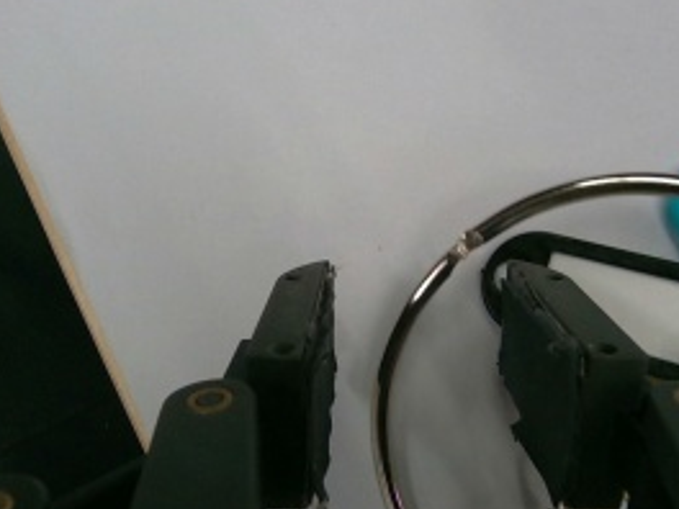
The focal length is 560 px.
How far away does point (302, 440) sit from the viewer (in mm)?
73

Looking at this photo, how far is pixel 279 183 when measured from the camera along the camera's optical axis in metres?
0.130

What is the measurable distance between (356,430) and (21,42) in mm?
132

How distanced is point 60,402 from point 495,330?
0.182 metres

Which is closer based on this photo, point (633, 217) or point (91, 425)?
point (633, 217)

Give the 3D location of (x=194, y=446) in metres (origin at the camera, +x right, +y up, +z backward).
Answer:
(-0.016, -0.021, -0.061)

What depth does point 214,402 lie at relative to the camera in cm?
6.9

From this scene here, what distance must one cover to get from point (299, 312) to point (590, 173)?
0.070m

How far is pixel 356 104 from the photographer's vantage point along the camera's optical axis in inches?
5.12

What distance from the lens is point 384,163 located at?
0.126 metres

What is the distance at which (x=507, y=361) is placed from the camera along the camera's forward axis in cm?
9.4

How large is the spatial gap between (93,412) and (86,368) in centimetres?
1.7

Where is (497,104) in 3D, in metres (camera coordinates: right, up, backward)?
(0.035, 0.033, -0.123)

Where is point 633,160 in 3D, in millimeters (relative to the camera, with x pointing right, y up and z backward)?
(62, 20, -114)

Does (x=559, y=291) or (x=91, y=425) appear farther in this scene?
(x=91, y=425)

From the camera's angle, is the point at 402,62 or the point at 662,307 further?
the point at 402,62

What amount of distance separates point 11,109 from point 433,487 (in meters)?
0.139

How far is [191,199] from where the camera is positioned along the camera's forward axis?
0.134 meters

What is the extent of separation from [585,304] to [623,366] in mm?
15

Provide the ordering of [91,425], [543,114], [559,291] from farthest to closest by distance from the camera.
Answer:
1. [91,425]
2. [543,114]
3. [559,291]

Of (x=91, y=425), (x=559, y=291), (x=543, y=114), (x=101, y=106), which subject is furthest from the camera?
(x=91, y=425)

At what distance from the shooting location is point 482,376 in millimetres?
112

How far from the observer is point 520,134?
0.120 meters
